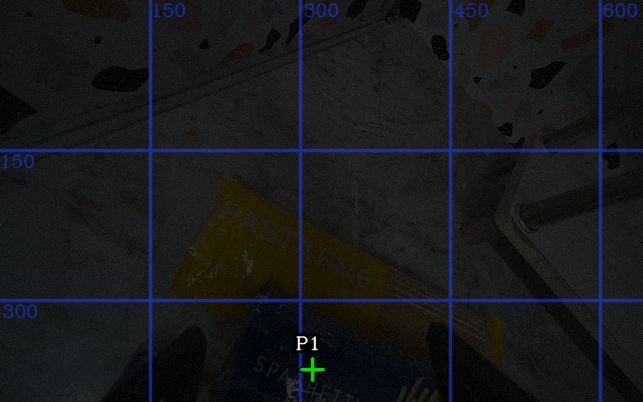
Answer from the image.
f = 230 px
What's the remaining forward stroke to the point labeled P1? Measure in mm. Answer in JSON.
{"estimate_mm": 21}

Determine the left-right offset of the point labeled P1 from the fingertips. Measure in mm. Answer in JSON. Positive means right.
{"right_mm": -2}

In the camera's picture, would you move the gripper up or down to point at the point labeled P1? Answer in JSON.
{"estimate": "down"}

